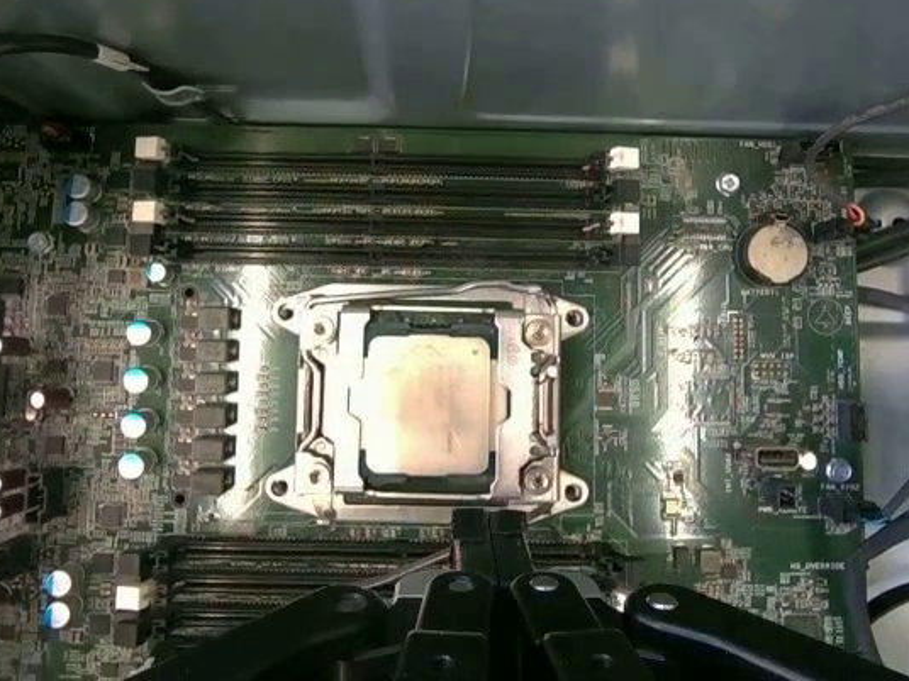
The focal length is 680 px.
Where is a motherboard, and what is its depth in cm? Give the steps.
Pixel: (263, 349)
Opposite edges: (385, 129), (385, 573)
Span in pixels = 573 - 129 = 444 px
Actual span ≈ 14.3 cm
Distance from the camera = focal length * actual span / span in pixels = 680 * 14.3 / 444 = 21.9 cm
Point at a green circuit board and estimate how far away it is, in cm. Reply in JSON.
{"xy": [704, 368], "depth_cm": 22.1}
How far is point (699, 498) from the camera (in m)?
0.217
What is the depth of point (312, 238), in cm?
22.1
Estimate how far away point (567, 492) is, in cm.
21.7
